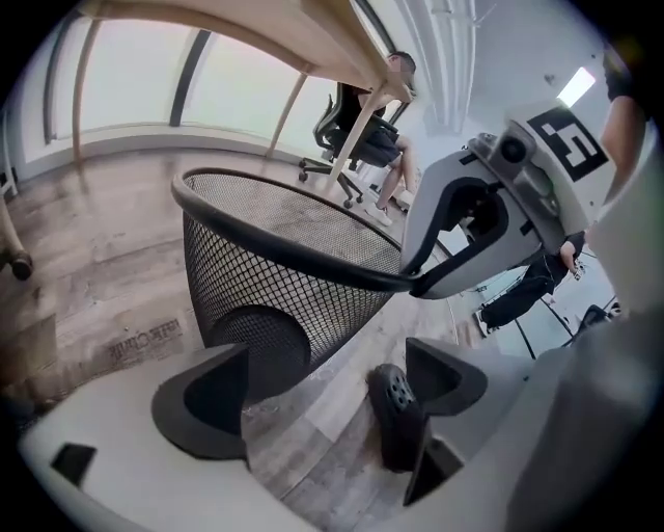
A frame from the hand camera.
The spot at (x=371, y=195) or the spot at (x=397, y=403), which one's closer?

The spot at (x=397, y=403)

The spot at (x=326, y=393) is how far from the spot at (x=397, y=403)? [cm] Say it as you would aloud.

Sixteen centimetres

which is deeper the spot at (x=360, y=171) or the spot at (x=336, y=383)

The spot at (x=360, y=171)

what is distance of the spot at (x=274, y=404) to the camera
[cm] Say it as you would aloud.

Twenty-three centimetres

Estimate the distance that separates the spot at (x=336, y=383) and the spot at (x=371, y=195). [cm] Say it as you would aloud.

One hundred eighty-seven centimetres

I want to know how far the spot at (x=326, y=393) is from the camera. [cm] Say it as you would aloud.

Twenty-nine centimetres

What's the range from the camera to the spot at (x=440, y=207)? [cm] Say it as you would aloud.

Nine centimetres

